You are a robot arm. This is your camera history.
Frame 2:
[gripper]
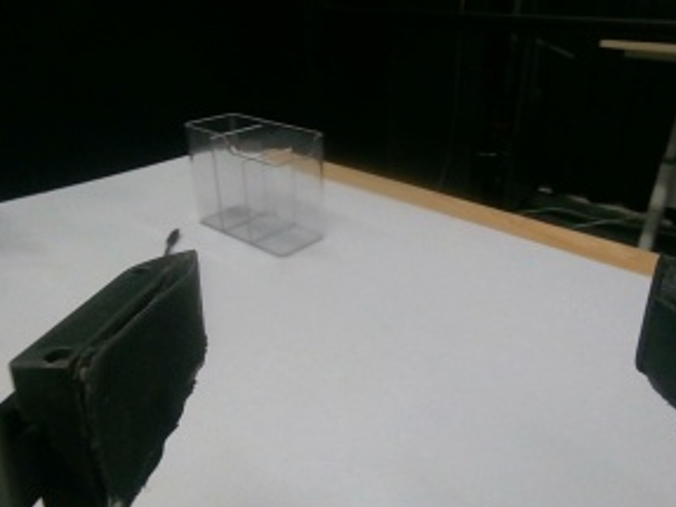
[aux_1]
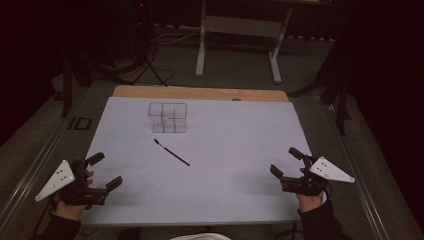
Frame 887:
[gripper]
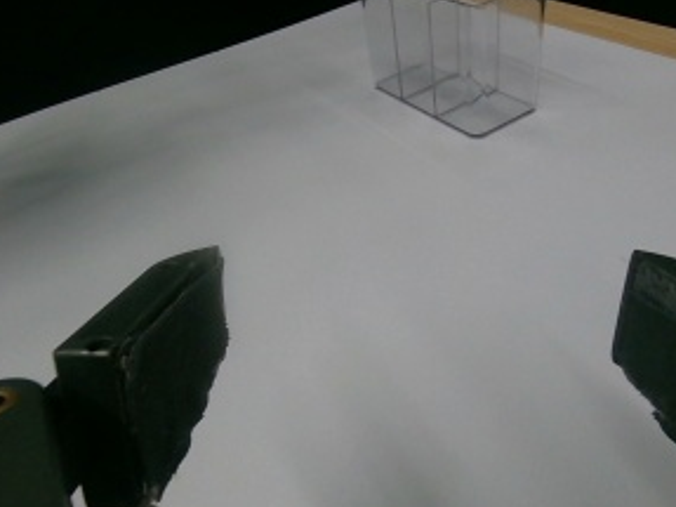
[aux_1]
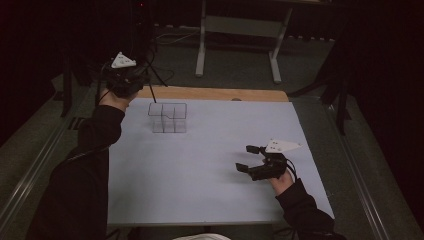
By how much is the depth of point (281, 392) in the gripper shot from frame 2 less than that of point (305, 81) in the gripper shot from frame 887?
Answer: 5.7 inches
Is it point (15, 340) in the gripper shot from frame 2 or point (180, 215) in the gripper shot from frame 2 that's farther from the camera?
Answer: point (180, 215) in the gripper shot from frame 2
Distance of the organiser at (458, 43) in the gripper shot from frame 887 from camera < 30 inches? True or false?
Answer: true
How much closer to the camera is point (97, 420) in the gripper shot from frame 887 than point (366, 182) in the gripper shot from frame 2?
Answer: 24.2 inches
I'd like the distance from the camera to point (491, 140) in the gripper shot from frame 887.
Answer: around 13.1 inches
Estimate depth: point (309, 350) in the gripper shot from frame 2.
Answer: around 13.5 inches
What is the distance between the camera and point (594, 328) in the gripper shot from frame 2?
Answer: around 14.0 inches
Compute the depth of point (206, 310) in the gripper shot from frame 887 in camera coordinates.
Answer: around 3.4 inches
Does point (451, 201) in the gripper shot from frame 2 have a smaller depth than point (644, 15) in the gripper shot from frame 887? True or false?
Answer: true
